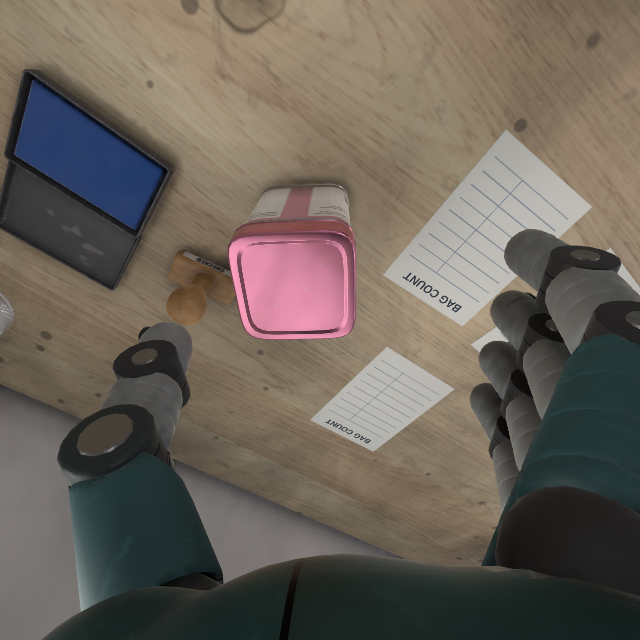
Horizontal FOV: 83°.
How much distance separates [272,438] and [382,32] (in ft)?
1.443

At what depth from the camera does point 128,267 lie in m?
0.347

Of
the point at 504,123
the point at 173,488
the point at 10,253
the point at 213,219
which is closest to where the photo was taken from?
the point at 173,488

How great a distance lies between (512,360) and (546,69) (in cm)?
24.0

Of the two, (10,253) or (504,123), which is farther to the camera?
(10,253)

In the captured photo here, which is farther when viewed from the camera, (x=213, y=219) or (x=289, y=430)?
(x=289, y=430)

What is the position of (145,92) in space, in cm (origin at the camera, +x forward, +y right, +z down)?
(26.6, -13.0, -16.9)

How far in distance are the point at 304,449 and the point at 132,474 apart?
43.4cm

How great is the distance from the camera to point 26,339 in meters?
0.401

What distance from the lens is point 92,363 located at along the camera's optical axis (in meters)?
0.418

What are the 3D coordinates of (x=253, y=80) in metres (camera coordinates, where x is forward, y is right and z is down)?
(0.260, -0.048, -0.174)

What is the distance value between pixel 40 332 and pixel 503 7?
1.659 feet

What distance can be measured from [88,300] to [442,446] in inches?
18.02

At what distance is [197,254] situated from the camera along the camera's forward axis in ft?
1.107

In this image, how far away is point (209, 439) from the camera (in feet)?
1.599

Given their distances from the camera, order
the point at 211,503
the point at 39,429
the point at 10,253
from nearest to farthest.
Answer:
the point at 10,253
the point at 39,429
the point at 211,503

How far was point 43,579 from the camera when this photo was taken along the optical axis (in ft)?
1.169

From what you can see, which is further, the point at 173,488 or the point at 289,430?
the point at 289,430

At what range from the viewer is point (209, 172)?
29.6 cm

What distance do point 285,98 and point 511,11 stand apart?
0.158 m

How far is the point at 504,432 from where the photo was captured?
0.133 m

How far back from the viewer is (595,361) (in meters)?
0.062

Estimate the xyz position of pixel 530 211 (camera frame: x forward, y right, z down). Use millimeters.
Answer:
(305, 179, -92)
